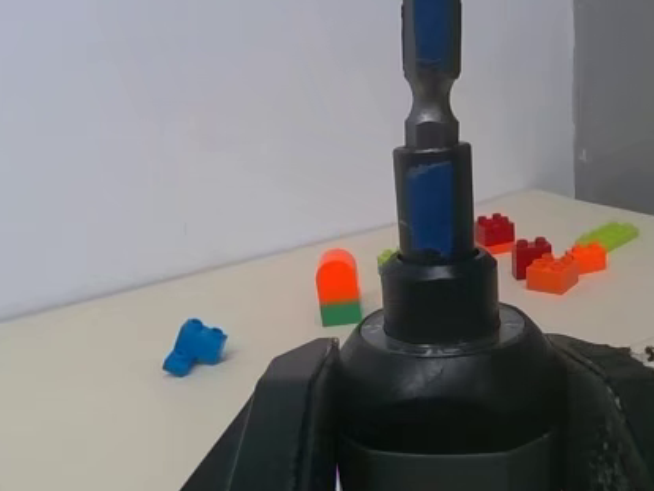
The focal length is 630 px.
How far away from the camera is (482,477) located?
76 millimetres

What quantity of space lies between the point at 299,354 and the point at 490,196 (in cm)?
72.9

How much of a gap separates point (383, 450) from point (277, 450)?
19 mm

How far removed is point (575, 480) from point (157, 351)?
436mm

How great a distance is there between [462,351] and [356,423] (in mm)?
17

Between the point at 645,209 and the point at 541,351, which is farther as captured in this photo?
the point at 645,209

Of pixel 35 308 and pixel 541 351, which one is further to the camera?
pixel 35 308

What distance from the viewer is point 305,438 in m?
0.068

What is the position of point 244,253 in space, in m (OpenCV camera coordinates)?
(-0.086, 0.010, 0.670)

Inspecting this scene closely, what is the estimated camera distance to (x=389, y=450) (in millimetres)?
79

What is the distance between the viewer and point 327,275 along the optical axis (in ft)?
1.538

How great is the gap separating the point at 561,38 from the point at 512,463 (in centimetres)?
80.5

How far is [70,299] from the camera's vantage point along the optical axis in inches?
24.16

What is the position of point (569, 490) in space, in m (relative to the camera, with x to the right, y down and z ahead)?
(0.033, 0.034, 0.081)

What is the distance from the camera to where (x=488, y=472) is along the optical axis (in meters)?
0.075

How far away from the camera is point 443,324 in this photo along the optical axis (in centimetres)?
8.2

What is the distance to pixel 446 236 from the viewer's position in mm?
82

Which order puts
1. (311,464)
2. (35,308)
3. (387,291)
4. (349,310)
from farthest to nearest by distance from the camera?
(35,308) → (349,310) → (387,291) → (311,464)

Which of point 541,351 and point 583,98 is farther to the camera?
point 583,98

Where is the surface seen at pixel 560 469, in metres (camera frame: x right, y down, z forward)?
(0.032, 0.031, 0.081)

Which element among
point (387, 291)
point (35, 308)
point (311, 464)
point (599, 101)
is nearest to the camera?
point (311, 464)

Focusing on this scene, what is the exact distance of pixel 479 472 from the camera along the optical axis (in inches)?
2.97
